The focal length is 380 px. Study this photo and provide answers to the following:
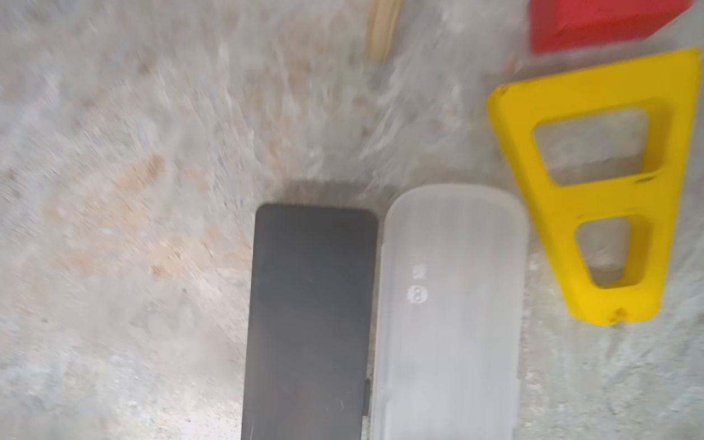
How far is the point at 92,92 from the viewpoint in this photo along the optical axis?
0.235 metres

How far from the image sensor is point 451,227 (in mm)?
222

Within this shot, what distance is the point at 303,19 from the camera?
240 millimetres

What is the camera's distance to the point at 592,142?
0.782 feet

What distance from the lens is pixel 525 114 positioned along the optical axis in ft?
0.739

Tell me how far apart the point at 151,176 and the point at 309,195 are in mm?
104

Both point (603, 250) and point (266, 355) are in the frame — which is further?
point (603, 250)

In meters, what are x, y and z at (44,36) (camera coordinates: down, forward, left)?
(-0.115, 0.237, 0.206)

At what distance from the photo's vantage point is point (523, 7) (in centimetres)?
24.2

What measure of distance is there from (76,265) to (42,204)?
4.6cm

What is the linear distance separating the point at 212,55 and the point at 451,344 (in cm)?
21.8

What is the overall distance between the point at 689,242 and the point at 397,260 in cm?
15.9

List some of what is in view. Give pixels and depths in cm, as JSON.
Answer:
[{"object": "yellow block", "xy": [600, 186], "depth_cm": 22.0}]

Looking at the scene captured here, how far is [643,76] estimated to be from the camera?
227mm

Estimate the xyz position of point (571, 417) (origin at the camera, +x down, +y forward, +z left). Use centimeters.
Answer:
(10.7, 22.7, -12.4)

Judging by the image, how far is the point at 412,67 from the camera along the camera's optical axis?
23.9 cm

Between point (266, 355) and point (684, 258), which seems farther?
point (684, 258)
